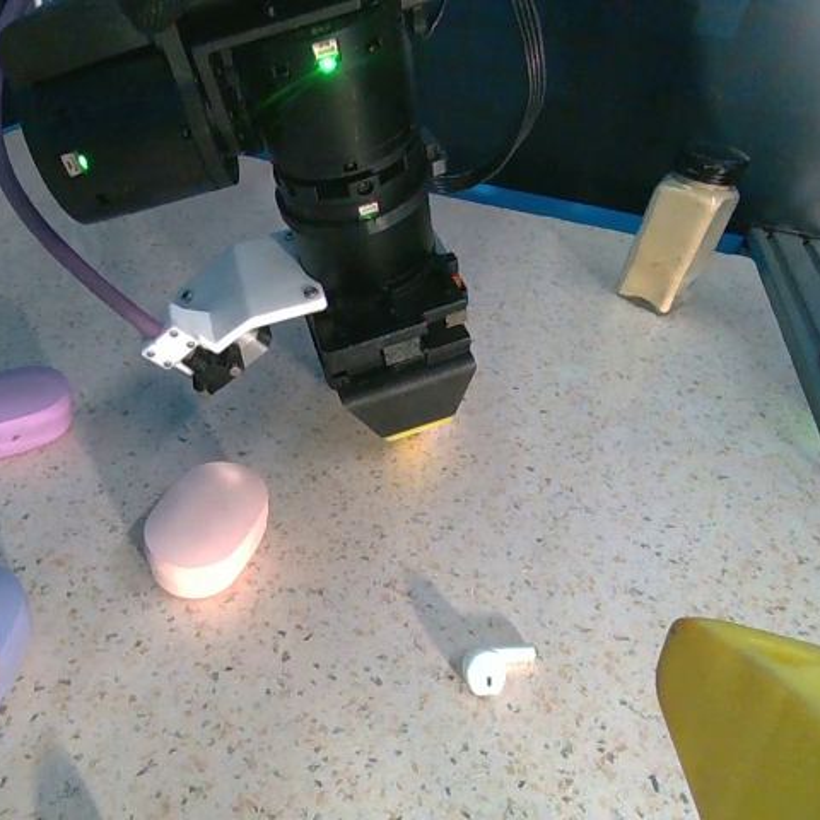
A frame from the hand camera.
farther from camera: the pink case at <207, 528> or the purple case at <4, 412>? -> purple case
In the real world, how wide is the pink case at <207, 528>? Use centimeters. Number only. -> 5.8
